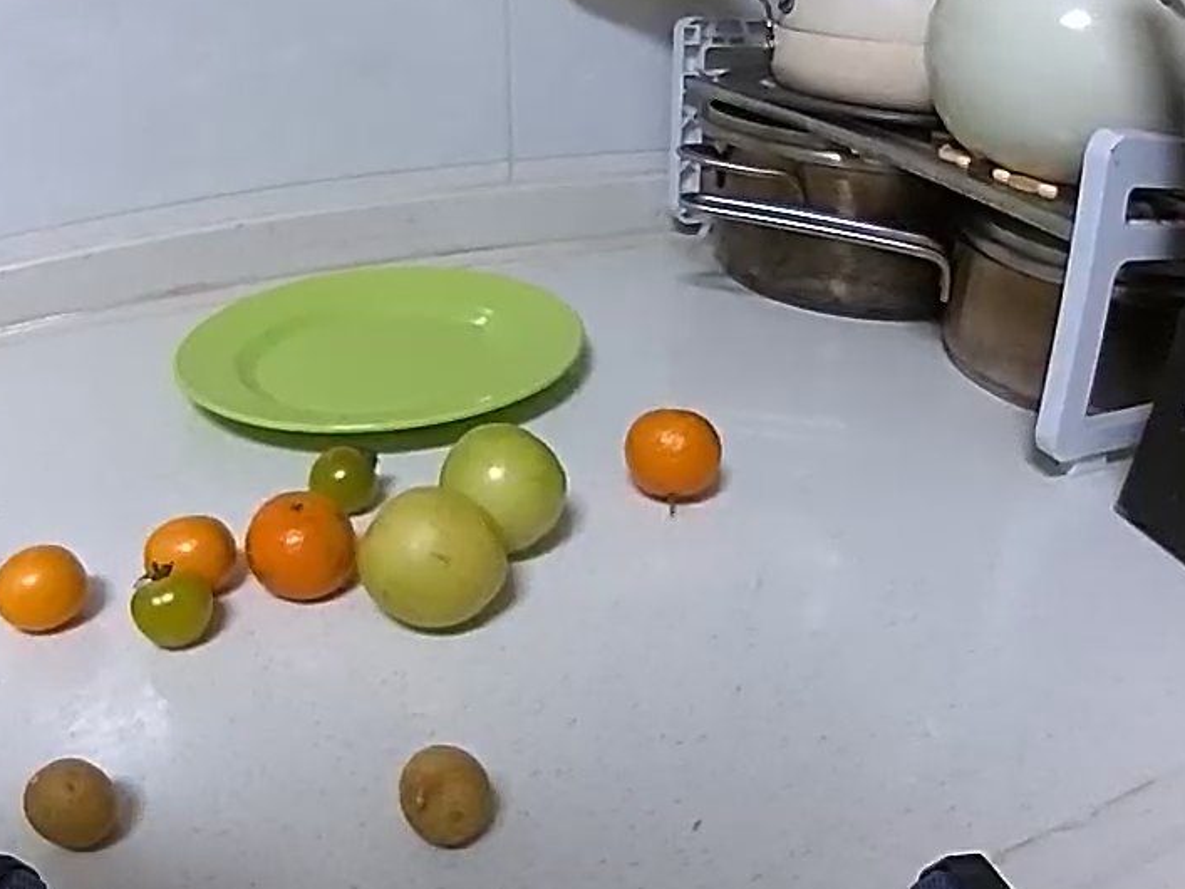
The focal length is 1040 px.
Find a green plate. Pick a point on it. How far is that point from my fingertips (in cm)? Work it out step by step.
Where the fingertips would meet: pixel (488, 835), depth: about 12.9 cm
Green plate: pixel (357, 348), depth: about 57.7 cm
Forward = object depth - fingertip depth = 57.7 - 12.9 = 44.8 cm
Right of the fingertips: about -7.0 cm
Down from the fingertips: about -15.1 cm
Straight-line distance = sqrt(forward^2 + right^2 + down^2) = sqrt(44.8^2 + (-7.0)^2 + (-15.1)^2) = 47.8 cm
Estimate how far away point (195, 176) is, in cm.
66.3
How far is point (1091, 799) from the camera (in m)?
0.28
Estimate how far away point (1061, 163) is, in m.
0.41
